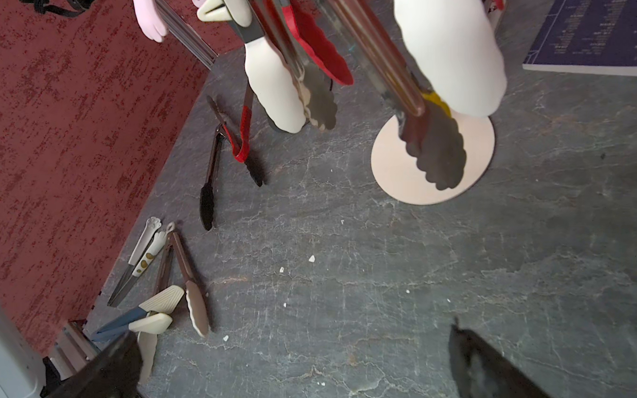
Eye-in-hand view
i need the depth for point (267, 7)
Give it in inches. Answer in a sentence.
The distance between the lens and point (267, 7) is 8.4in.

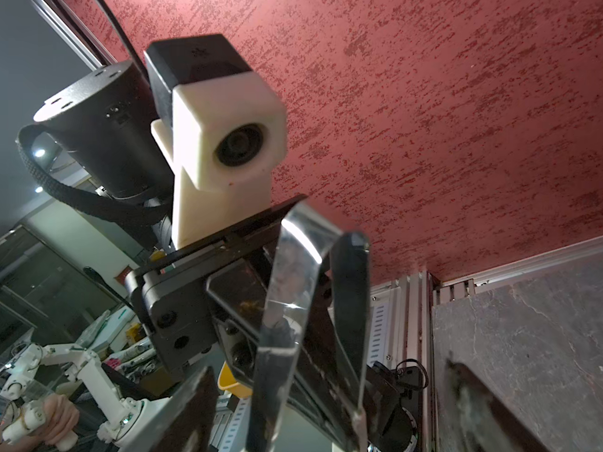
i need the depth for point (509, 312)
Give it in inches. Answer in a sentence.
The distance between the lens and point (509, 312) is 19.2in.

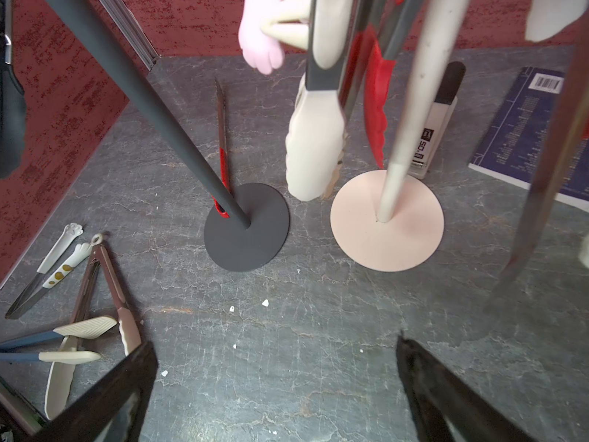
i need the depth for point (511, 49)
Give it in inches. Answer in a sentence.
The distance between the lens and point (511, 49) is 16.6in.

